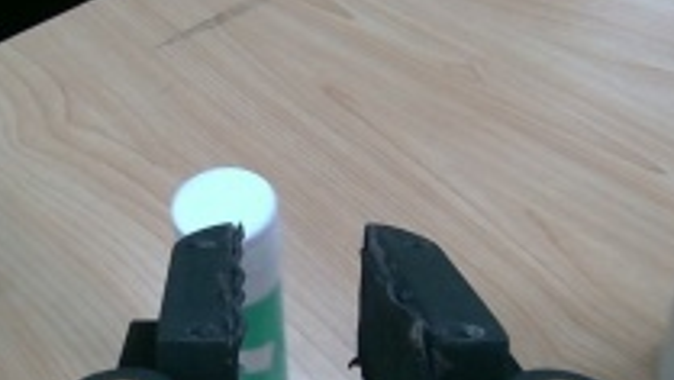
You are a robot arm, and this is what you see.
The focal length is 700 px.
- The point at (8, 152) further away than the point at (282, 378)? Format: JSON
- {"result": true}
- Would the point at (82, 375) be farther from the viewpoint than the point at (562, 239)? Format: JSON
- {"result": false}
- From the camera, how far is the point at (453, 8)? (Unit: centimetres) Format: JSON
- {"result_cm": 40.0}
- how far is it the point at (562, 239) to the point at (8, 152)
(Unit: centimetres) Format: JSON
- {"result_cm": 24.7}
